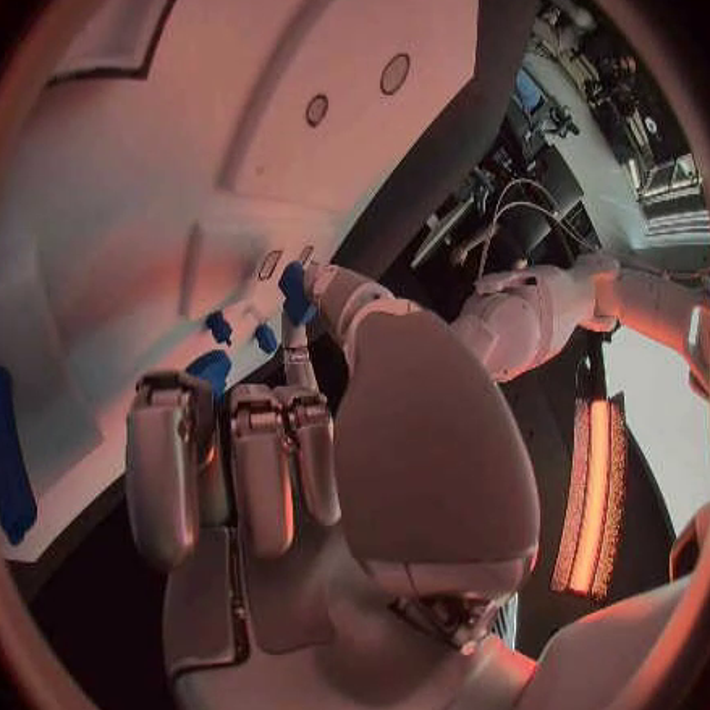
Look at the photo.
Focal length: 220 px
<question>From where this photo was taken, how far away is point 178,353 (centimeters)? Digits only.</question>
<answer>12.2</answer>
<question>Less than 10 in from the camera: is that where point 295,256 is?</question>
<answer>yes</answer>
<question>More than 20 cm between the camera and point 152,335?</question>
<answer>no</answer>
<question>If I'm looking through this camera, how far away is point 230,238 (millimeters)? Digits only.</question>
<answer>90</answer>
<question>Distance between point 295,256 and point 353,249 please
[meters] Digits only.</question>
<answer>0.130</answer>
